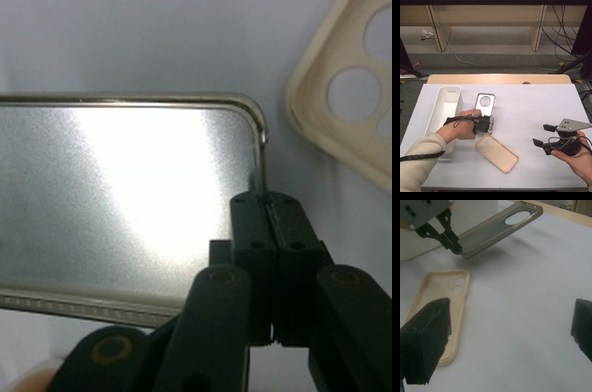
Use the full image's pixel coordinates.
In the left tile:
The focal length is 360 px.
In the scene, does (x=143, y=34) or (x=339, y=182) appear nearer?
(x=339, y=182)

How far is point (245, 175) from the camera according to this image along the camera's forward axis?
0.095 m

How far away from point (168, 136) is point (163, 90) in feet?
0.220

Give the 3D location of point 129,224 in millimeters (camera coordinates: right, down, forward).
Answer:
(-20, 9, 113)

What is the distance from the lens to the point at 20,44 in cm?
18.3

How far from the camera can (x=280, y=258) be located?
7.3 centimetres

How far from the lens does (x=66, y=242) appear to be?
0.128 meters

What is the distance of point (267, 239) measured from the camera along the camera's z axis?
0.077 m

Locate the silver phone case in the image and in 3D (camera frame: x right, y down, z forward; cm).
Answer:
[98, 196], at (-2.9, 0.0, 11.0)

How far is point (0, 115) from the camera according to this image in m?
0.104

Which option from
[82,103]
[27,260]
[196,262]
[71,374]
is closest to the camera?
[71,374]

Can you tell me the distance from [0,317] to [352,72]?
0.270 meters

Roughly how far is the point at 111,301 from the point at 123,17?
0.116m

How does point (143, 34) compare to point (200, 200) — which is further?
point (143, 34)

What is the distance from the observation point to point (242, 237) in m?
0.078

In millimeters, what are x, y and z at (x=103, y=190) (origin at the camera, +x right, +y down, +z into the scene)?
(-27, -2, 107)

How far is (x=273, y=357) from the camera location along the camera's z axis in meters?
0.162

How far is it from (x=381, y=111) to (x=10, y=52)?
6.97 inches
